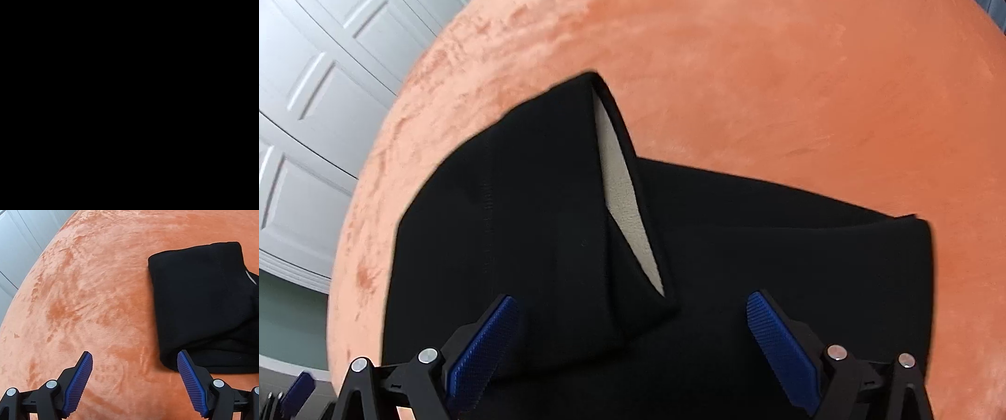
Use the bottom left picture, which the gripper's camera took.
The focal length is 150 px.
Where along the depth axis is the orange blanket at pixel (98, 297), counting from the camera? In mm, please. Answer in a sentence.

From the viewpoint of this photo, the orange blanket at pixel (98, 297) is 293 millimeters away.

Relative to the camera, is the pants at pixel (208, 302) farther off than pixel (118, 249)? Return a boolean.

false

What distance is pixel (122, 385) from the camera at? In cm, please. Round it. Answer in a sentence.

Pixel (122, 385) appears at a camera distance of 20 centimeters.

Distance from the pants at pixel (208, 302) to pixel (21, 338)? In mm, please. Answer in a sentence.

Measured in 3D, the distance from pixel (21, 338) to the pants at pixel (208, 302) is 372 millimeters.

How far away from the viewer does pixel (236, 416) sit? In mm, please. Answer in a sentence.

Pixel (236, 416) sits 143 millimeters from the camera.

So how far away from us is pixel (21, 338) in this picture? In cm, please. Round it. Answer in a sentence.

In this image, the depth of pixel (21, 338) is roughly 27 centimeters.

